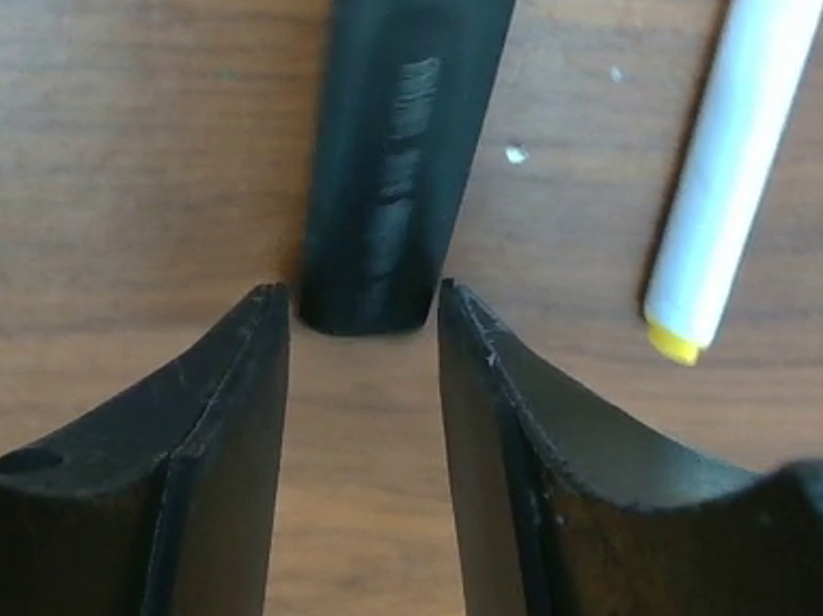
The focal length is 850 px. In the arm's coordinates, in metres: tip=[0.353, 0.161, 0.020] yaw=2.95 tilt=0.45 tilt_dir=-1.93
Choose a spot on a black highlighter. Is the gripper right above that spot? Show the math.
Black highlighter: at (399, 166)
Where the gripper would land: (360, 302)
Error right in the image ≈ 0.006 m
Error up in the image ≈ 0.029 m
Image right, in the arm's axes = (cos(yaw), sin(yaw)) = (cos(2.95), sin(2.95)) = (-0.982, 0.190)
Image up, in the arm's axes = (-sin(yaw), cos(yaw)) = (-0.190, -0.982)
Move = error right × image right + error up × image up = 0.006 × (-0.982, 0.190) + 0.029 × (-0.190, -0.982) = (-0.011, -0.027) m
New position = tip + move = (0.353, 0.161) + (-0.011, -0.027) = (0.342, 0.134) m
Length of the move = √((-0.011)² + (-0.027)²) = 0.029 m
Lined up (within 0.02 m)? 0.029 ≥ 0.02, so no
